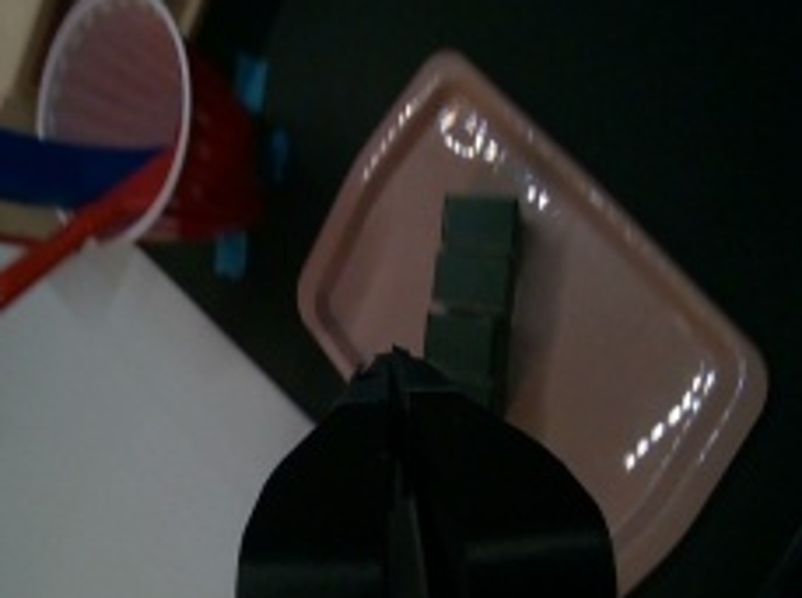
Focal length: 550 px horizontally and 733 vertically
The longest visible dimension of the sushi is 3.6 centimetres.
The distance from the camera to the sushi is 25.6 centimetres.
